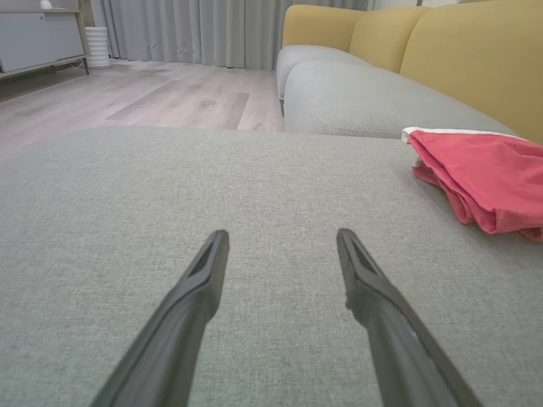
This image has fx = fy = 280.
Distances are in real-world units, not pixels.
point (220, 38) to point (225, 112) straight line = 2.018 m
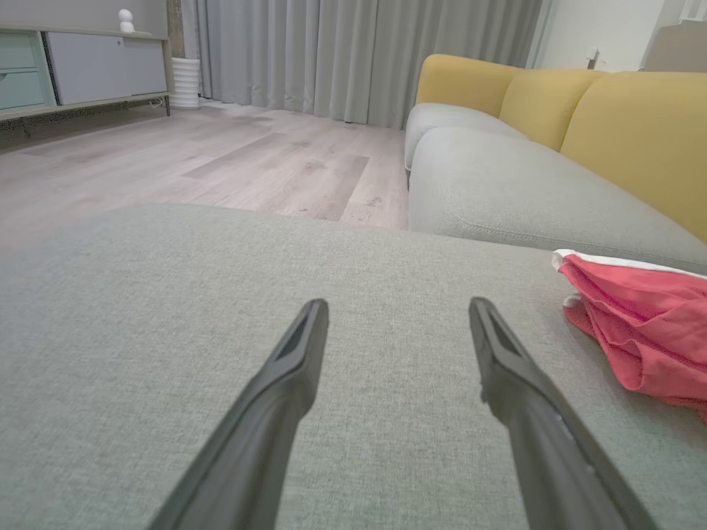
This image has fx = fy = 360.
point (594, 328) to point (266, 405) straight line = 0.248 m
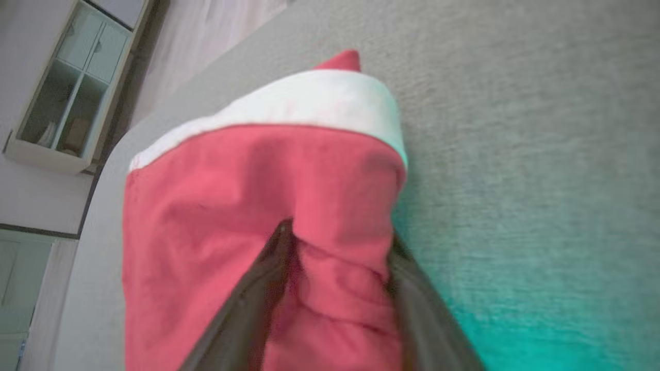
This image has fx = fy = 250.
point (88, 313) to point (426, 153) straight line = 0.407 m
